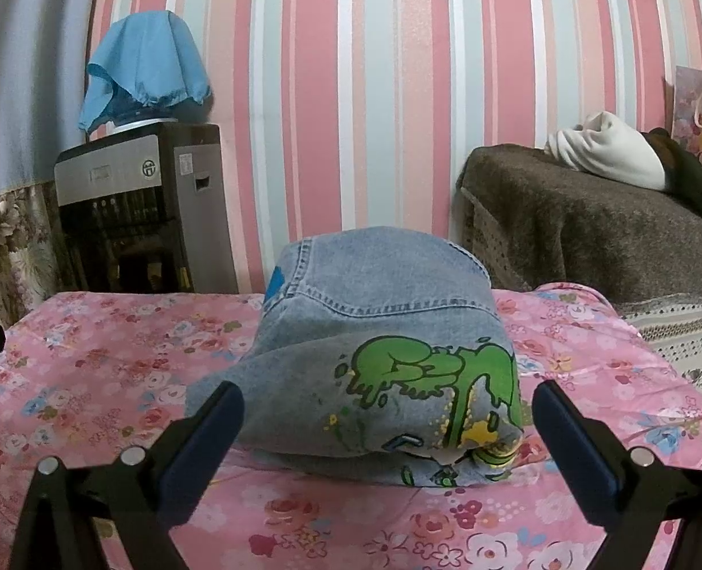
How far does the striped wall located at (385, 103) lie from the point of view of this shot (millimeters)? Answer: About 810 mm.
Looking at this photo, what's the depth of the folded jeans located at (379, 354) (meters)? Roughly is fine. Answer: About 0.24 m.
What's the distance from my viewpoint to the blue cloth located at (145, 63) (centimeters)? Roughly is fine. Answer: About 57 cm.
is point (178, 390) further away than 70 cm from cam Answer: No.
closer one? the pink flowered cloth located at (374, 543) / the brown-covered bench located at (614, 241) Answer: The pink flowered cloth.
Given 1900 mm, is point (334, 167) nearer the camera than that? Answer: Yes.
